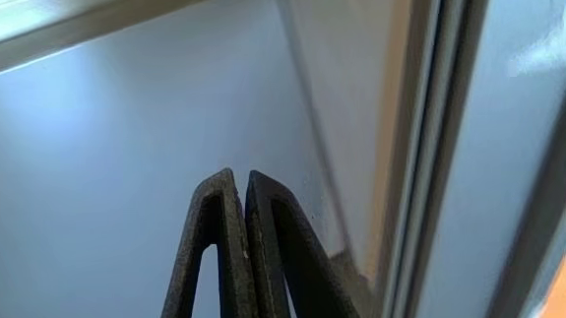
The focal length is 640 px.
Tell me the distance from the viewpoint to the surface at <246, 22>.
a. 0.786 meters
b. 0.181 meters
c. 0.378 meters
a
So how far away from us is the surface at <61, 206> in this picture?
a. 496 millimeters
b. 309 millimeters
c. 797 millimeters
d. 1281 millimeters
c
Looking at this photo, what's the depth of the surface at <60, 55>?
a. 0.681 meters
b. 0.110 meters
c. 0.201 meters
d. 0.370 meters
a
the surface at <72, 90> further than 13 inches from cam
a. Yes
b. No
a
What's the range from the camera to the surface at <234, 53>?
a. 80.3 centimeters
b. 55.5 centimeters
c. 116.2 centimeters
a
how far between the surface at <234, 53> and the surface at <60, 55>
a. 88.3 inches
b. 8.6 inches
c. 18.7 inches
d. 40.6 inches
b
